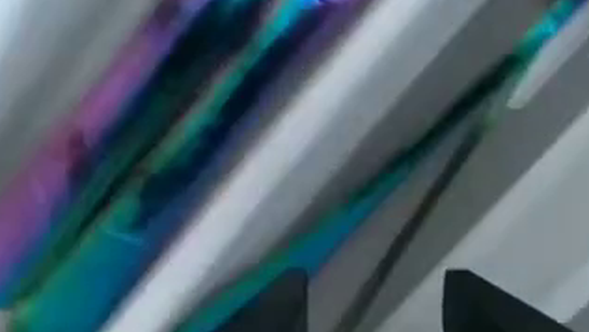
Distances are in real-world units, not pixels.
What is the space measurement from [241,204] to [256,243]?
0.011 meters

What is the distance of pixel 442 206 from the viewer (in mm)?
146

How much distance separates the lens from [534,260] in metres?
0.146

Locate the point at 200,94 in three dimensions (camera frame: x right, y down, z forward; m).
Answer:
(-0.021, -0.016, 0.139)

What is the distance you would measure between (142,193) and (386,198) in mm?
58

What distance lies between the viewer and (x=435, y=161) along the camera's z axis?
0.144 metres

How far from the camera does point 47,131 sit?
0.481 feet

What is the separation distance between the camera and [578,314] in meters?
0.147

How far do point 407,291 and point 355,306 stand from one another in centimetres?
1.4

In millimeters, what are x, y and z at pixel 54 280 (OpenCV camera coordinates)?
(-59, 28, 149)

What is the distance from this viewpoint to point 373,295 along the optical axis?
5.93 inches

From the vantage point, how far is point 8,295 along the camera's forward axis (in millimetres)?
150

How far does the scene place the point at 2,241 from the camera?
0.148 metres

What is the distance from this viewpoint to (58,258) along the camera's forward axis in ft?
0.487

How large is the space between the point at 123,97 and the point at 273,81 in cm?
3.5

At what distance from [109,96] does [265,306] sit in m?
0.077

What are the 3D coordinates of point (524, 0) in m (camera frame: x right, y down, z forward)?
(0.052, -0.037, 0.134)
